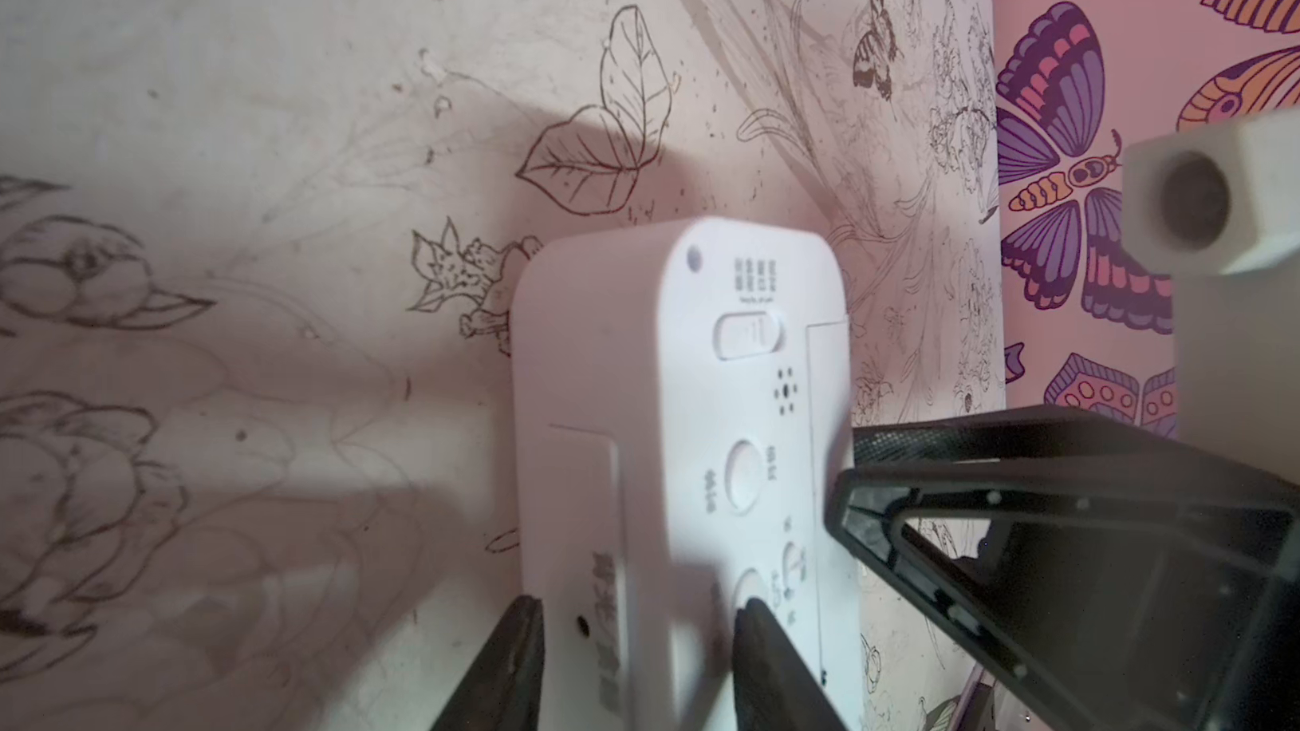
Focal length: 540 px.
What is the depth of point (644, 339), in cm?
8.6
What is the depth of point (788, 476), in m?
0.113
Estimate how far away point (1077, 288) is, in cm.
55.2
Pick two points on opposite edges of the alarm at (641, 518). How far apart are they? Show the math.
Real size ~ 6.7 cm
Opposite edges: (520, 524), (822, 510)
Size in the image = sqrt((822 - 520)**2 + (524 - 510)**2) = 302 px
